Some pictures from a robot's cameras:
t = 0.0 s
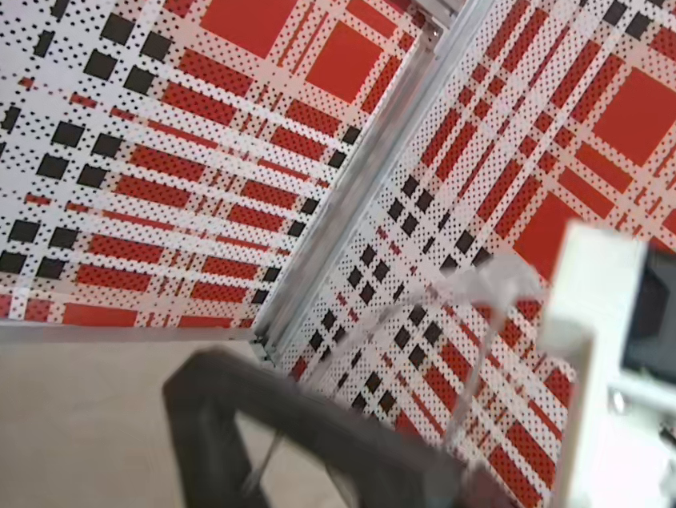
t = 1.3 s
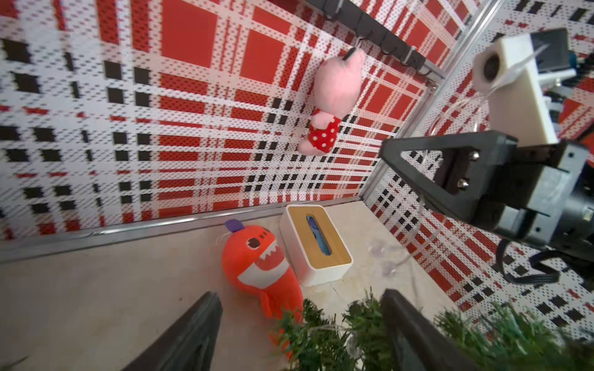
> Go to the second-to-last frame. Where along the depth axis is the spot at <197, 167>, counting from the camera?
Maybe 627 millimetres.
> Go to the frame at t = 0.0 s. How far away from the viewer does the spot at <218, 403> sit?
The camera is 155 millimetres from the spot at <218, 403>.
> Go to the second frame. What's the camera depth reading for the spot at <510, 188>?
About 146 millimetres.
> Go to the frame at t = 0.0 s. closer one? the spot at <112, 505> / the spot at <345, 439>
The spot at <345, 439> is in front.
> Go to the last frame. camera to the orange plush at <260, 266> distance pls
The orange plush at <260, 266> sits about 354 millimetres away.
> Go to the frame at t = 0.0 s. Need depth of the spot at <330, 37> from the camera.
It's 593 millimetres away.
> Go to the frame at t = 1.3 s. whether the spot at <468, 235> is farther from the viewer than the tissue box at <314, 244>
yes
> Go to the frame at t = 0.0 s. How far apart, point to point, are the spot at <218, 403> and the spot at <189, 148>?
Best guess: 486 millimetres.
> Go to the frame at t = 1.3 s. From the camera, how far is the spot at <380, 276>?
560 millimetres or so.
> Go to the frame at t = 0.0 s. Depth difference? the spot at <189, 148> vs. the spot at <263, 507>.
Around 456 millimetres deeper.
